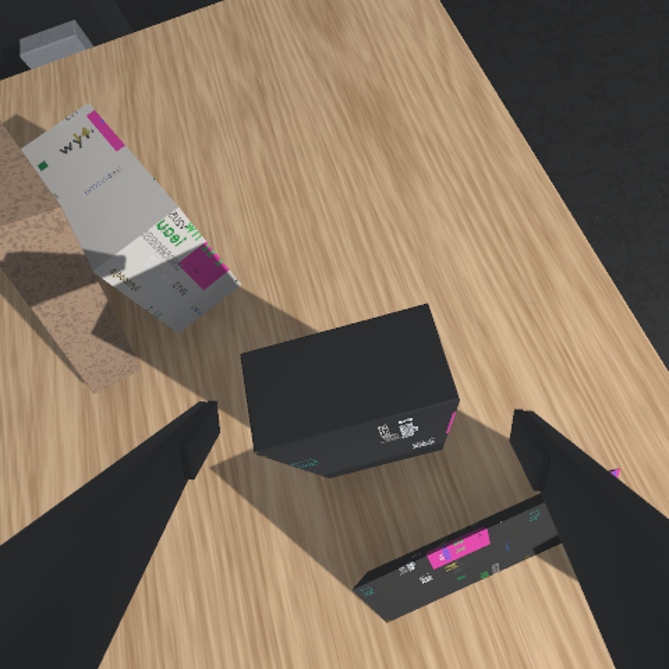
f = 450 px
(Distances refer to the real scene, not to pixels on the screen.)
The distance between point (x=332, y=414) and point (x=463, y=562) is 13.8 cm.
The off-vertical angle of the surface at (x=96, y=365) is 0 degrees.
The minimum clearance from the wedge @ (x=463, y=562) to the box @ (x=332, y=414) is 4.9 cm.
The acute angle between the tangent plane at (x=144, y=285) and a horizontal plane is 90 degrees.
